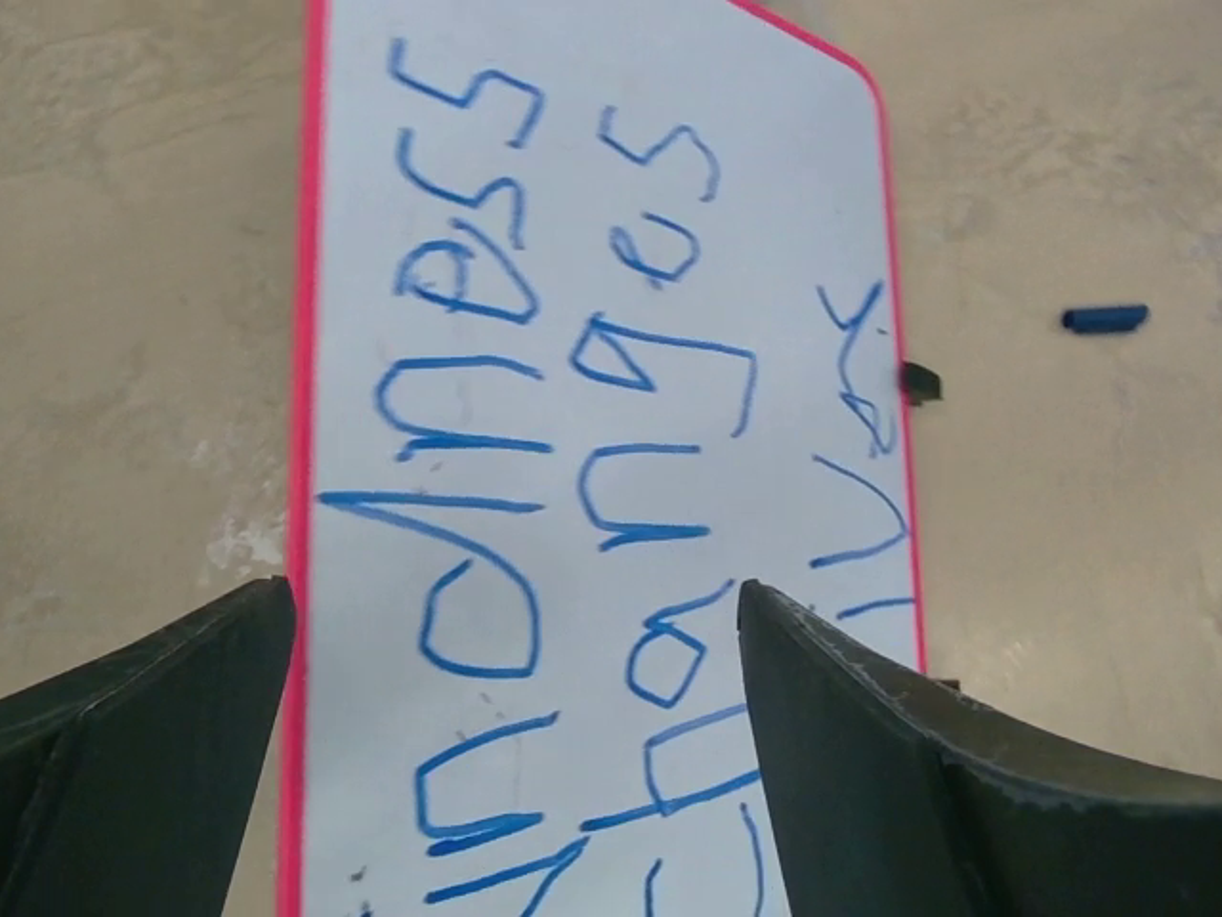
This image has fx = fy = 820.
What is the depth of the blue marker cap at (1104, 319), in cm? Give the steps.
Actual size ≈ 4.5 cm
Edge pixels: (1062, 319), (1146, 319)
Size in pixels = 1146 − 1062 = 84 px
Distance = focal length × actual size ÷ size in pixels = 820 × 4.5 ÷ 84 = 43.9 cm
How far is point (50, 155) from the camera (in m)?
0.440
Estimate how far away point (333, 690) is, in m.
0.229
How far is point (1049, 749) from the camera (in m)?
0.078
